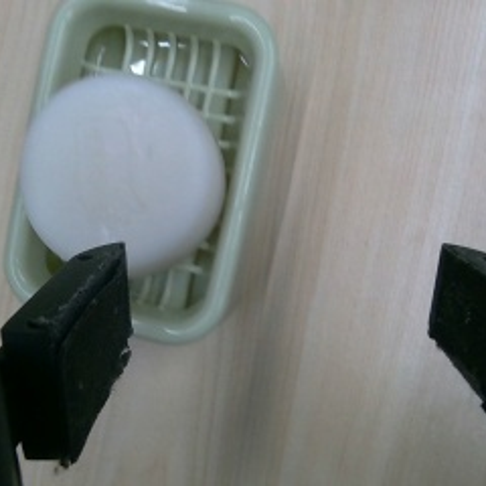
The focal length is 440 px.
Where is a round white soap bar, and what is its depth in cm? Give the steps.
Position in the image: (122, 175)
Opposite edges: (24, 147), (222, 199)
Size in the image = √((222 − 24)² + (199 − 147)²) = 205 px
Real size ≈ 6.5 cm
Distance from the camera = focal length × real size / size in the image = 440 × 6.5 / 205 = 14.0 cm
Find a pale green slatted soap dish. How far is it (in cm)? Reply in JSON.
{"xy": [197, 45], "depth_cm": 16.7}
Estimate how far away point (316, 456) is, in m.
0.18
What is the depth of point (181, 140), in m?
0.14
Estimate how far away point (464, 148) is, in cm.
17.6
